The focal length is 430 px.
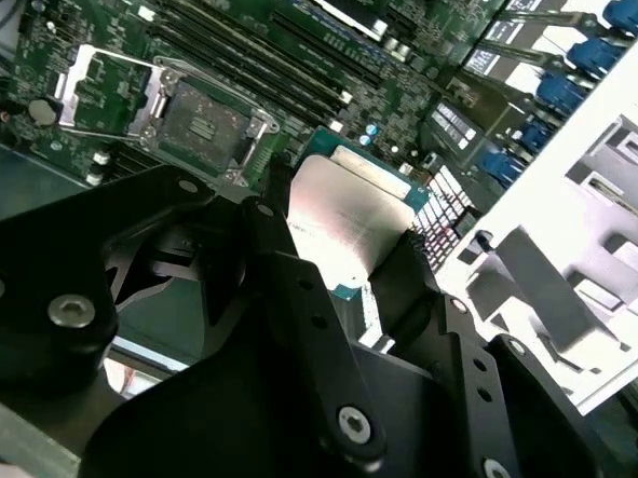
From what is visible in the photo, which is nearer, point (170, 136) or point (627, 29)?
point (627, 29)

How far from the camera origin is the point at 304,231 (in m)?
0.145

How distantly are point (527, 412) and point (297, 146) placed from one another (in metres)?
0.275

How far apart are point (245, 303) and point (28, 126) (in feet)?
1.123

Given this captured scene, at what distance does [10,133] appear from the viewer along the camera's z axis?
33.4 centimetres

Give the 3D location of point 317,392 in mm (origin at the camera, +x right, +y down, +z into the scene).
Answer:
(0, 23, 63)

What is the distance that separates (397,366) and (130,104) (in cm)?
31.5

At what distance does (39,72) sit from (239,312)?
1.072 feet

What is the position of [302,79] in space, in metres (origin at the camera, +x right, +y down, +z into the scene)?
(-0.012, -0.117, 0.314)

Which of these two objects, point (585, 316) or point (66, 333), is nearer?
point (66, 333)

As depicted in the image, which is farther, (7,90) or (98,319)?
(7,90)

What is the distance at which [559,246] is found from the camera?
0.397 m

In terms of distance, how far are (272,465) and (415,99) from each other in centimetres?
30.6

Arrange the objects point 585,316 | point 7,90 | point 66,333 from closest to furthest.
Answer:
point 66,333 < point 585,316 < point 7,90

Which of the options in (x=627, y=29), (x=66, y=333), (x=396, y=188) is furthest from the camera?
(x=627, y=29)

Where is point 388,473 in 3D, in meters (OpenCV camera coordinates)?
(0.010, 0.035, 0.063)

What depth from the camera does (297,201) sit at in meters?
0.139

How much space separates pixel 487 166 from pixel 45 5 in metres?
0.313

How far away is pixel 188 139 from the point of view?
0.334m

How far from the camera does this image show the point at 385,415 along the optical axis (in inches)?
2.89

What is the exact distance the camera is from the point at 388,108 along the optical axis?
325mm

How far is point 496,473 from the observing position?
2.58 inches

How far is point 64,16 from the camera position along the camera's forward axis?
0.289m
